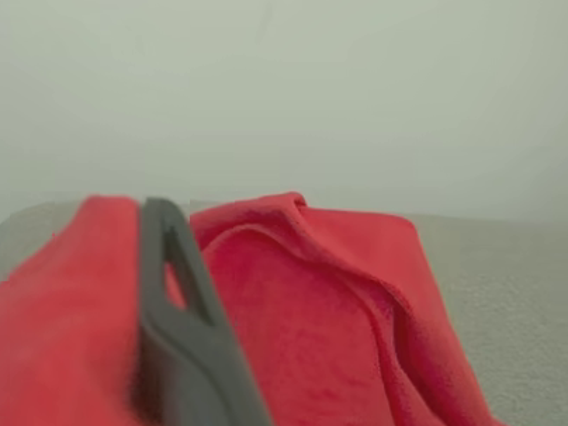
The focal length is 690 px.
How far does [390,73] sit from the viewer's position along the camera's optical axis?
2.823ft

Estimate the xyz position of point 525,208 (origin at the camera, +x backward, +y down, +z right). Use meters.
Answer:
(-1.044, -0.007, 0.312)

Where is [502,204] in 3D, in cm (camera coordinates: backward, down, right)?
(-102.2, -1.2, 27.9)

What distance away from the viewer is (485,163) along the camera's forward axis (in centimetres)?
98.2

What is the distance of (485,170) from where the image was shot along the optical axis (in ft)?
3.246

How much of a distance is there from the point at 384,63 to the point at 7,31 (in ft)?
1.409

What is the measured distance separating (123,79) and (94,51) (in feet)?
0.148

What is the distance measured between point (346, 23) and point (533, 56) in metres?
0.250

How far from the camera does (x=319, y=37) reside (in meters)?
0.804

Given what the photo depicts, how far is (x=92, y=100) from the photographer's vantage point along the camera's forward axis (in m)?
0.737

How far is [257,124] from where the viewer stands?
0.830m

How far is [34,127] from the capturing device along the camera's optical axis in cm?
72.6

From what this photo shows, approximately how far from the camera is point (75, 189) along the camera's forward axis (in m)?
0.769

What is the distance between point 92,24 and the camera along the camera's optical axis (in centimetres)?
69.7

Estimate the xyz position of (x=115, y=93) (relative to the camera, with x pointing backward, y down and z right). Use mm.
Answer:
(-745, -132, -180)
